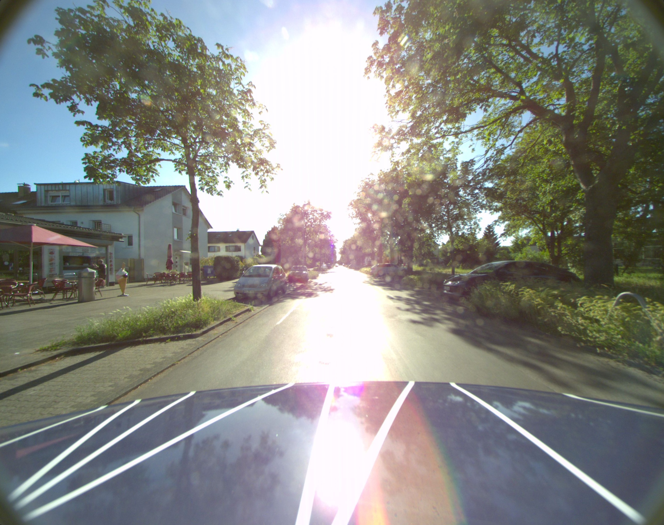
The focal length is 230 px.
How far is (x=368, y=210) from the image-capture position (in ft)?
68.5

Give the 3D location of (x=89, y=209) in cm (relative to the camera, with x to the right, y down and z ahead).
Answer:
(-2068, -468, 1975)

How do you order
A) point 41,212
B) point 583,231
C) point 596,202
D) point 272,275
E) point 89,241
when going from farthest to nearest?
point 41,212 > point 89,241 > point 272,275 > point 583,231 > point 596,202

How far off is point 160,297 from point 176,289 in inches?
136

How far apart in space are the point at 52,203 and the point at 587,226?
118 ft

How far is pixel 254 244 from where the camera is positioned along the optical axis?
169 feet

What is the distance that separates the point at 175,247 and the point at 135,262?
491cm

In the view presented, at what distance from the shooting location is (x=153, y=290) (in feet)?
46.1

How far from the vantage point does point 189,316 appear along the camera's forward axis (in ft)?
21.0

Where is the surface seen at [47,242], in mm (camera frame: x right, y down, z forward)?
(-10967, -870, 8951)

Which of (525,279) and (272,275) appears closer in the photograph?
(525,279)

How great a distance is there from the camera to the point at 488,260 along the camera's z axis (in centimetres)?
2572

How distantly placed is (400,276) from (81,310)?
2107 cm

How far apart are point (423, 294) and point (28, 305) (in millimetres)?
15536

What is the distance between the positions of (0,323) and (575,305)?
14459mm

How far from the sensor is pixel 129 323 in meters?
5.43

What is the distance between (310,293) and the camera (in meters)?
13.2

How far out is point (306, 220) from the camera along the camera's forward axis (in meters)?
31.4

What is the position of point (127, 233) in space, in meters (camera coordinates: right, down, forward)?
(-17.83, -2.76, 20.24)

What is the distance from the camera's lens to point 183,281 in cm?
1732

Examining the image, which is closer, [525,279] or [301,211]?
[525,279]

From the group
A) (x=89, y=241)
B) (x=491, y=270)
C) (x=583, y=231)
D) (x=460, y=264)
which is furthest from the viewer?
(x=460, y=264)

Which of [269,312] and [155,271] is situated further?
[155,271]
